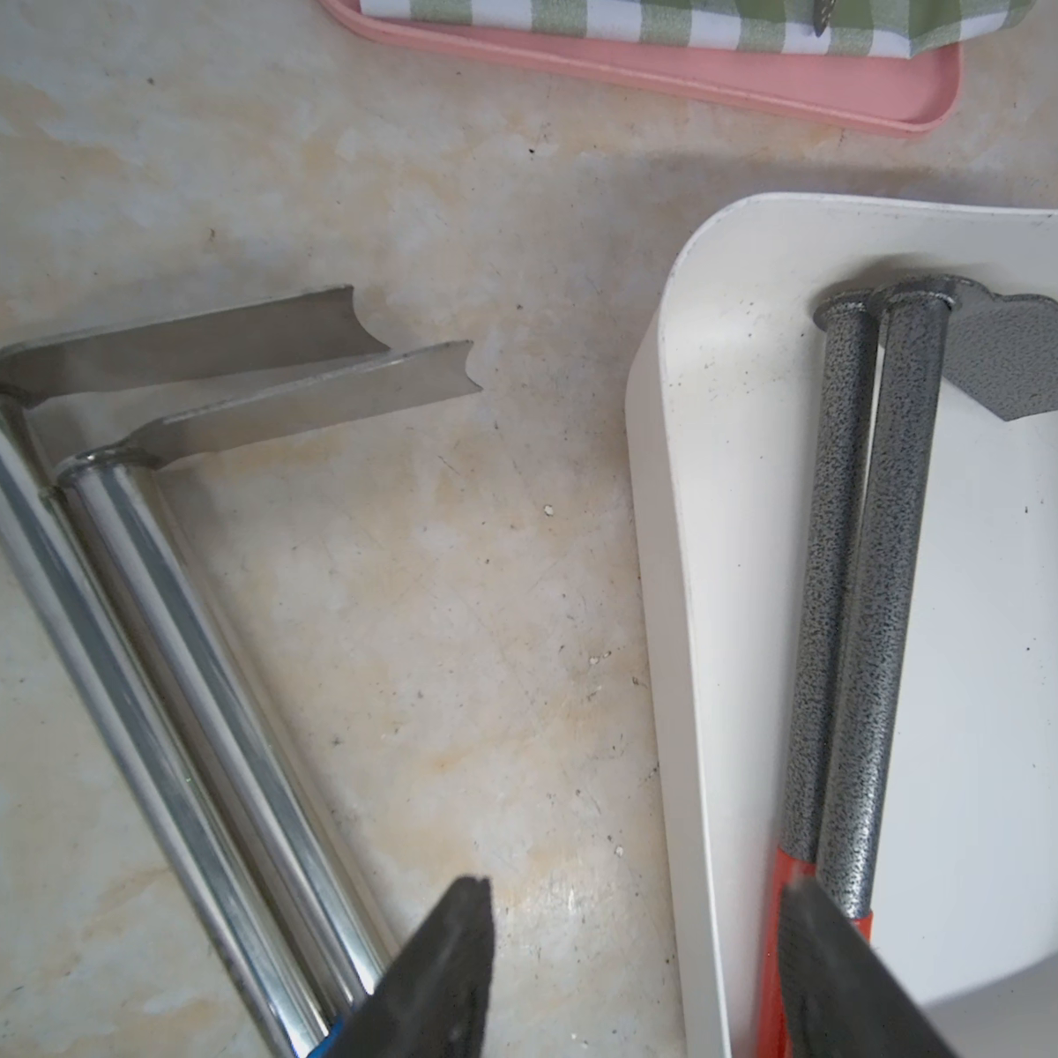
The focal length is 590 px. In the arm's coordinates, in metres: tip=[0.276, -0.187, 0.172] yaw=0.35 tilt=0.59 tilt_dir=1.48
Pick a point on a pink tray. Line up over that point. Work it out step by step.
Pink tray: pixel (890, 97)
Spot straight below the gripper: (509, 698)
Error right in the picture ≈ 0.184 m
Error up in the picture ≈ 0.270 m
Picture right, in the arm's axes = (cos(yaw), sin(yaw)) = (cos(0.35), sin(0.35)) = (0.939, 0.343)
Picture up, in the arm's axes = (-sin(yaw), cos(yaw)) = (-0.343, 0.939)
Move = error right × picture right + error up × picture up = 0.184 × (0.939, 0.343) + 0.270 × (-0.343, 0.939) = (0.080, 0.317) m
Target = tip + move = (0.276, -0.187) + (0.080, 0.317) = (0.356, 0.130) m
Distance to move = √(0.080² + 0.317²) = 0.327 m
Lined up already (within 0.02 m)? 0.327 ≥ 0.02, so no
